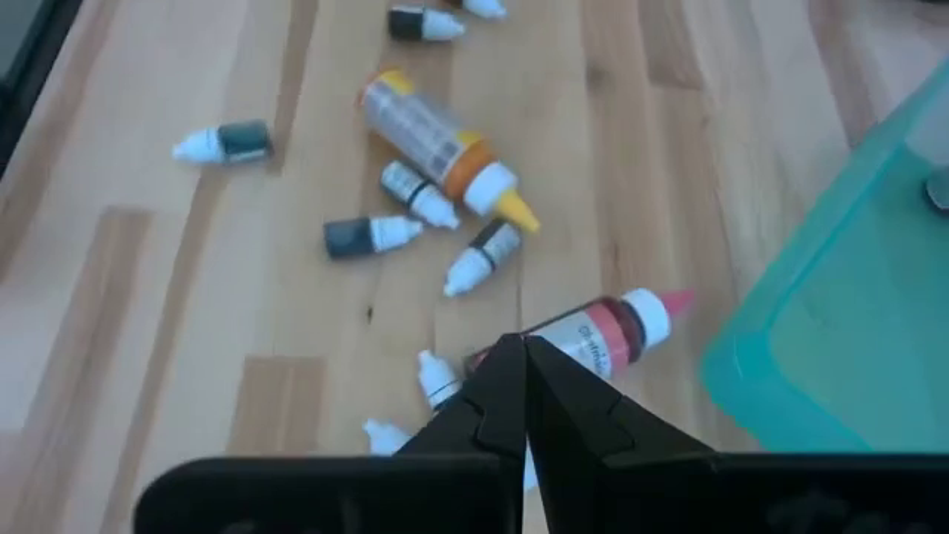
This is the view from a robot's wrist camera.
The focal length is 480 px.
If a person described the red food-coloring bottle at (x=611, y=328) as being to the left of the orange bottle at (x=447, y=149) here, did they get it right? no
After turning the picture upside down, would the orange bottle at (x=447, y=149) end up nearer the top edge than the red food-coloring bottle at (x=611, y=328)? no
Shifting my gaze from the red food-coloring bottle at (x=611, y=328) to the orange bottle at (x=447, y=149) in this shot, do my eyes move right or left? left
